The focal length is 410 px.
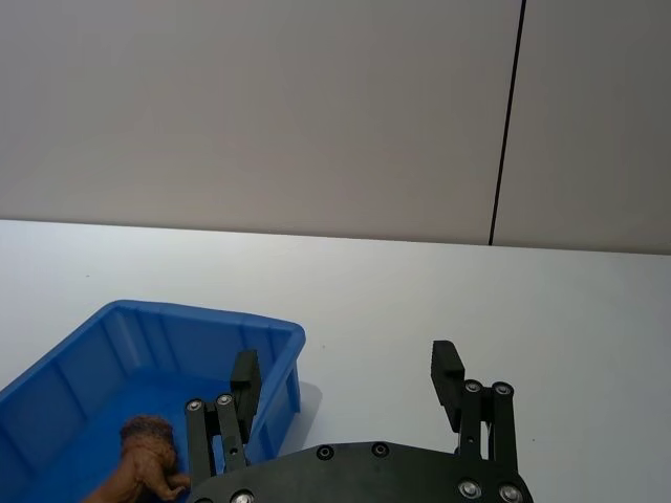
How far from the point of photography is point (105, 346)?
0.339 meters

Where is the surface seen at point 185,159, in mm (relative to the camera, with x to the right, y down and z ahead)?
(-210, -130, 579)

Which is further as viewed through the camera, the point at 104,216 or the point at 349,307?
the point at 104,216

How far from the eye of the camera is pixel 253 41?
1.590 ft

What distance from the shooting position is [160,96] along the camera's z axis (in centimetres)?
53.8

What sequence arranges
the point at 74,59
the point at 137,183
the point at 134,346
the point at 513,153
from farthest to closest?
the point at 137,183 > the point at 74,59 > the point at 513,153 > the point at 134,346

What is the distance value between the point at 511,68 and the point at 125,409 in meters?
0.498

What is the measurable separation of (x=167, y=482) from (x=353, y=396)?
0.149m

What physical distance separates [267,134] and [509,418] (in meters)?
0.472

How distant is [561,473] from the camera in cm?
27.6

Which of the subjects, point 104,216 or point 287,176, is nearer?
point 287,176

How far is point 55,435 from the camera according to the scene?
0.296 m

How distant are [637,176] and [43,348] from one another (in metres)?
0.672

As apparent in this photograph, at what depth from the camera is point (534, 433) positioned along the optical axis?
0.302m

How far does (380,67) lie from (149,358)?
39.0 cm

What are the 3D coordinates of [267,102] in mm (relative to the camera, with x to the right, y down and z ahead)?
(-83, -188, 516)

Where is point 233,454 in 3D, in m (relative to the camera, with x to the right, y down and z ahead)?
(-0.032, 0.065, 0.131)

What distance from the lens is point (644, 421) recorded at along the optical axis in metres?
0.305

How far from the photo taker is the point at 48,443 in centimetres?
29.1

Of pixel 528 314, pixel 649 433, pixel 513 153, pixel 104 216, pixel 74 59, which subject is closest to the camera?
pixel 649 433

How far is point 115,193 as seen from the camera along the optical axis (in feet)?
2.077

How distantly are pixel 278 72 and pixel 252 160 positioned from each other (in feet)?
0.398

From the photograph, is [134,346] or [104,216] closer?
[134,346]
